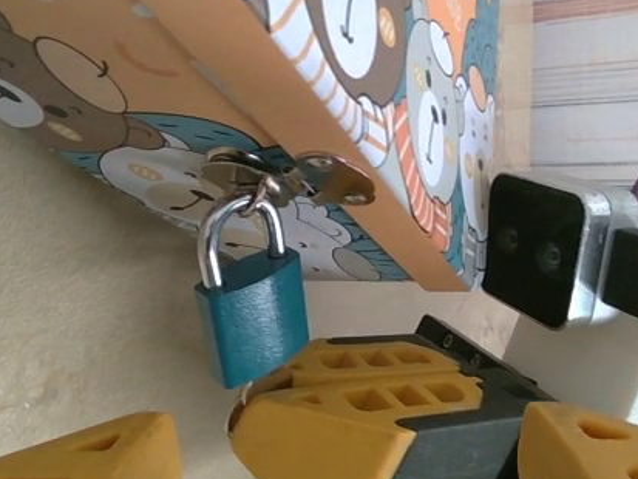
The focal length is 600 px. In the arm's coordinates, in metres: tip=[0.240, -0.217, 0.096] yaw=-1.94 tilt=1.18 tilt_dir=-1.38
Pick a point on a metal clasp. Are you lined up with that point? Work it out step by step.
Metal clasp: pixel (300, 173)
Spot straight below the gripper: (2, 377)
Error right in the image ≈ 0.017 m
Error up in the image ≈ 0.043 m
Image right, in the arm's axes = (cos(yaw), sin(yaw)) = (cos(-1.94), sin(-1.94)) = (-0.361, -0.933)
Image up, in the arm's axes = (-sin(yaw), cos(yaw)) = (0.933, -0.361)
Move = error right × image right + error up × image up = 0.017 × (-0.361, -0.933) + 0.043 × (0.933, -0.361) = (0.034, -0.031) m
Target = tip + move = (0.240, -0.217) + (0.034, -0.031) = (0.274, -0.248) m
Length of the move = √(0.034² + (-0.031)²) = 0.046 m
Lined up (within 0.02 m)? 0.046 ≥ 0.02, so no
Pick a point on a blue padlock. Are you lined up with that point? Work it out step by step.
Blue padlock: pixel (254, 311)
Spot straight below the gripper: (2, 377)
Error right in the image ≈ 0.022 m
Error up in the image ≈ 0.015 m
Image right, in the arm's axes = (cos(yaw), sin(yaw)) = (cos(-1.94), sin(-1.94)) = (-0.361, -0.933)
Image up, in the arm's axes = (-sin(yaw), cos(yaw)) = (0.933, -0.361)
Move = error right × image right + error up × image up = 0.022 × (-0.361, -0.933) + 0.015 × (0.933, -0.361) = (0.006, -0.026) m
Target = tip + move = (0.240, -0.217) + (0.006, -0.026) = (0.246, -0.243) m
Length of the move = √(0.006² + (-0.026)²) = 0.027 m
Lined up (within 0.02 m)? 0.027 ≥ 0.02, so no
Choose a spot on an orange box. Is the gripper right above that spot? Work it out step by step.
Orange box: pixel (161, 17)
Spot straight below the gripper: (2, 377)
Error right in the image ≈ -0.026 m (as if seen from straight overhead; perspective puts the point's pixel right of the landing spot)
Error up in the image ≈ 0.060 m
Image right, in the arm's axes = (cos(yaw), sin(yaw)) = (cos(-1.94), sin(-1.94)) = (-0.361, -0.933)
Image up, in the arm's axes = (-sin(yaw), cos(yaw)) = (0.933, -0.361)
Move = error right × image right + error up × image up = -0.026 × (-0.361, -0.933) + 0.060 × (0.933, -0.361) = (0.065, 0.003) m
Target = tip + move = (0.240, -0.217) + (0.065, 0.003) = (0.305, -0.214) m
Length of the move = √(0.065² + 0.003²) = 0.065 m
Lined up (within 0.02 m)? 0.065 ≥ 0.02, so no
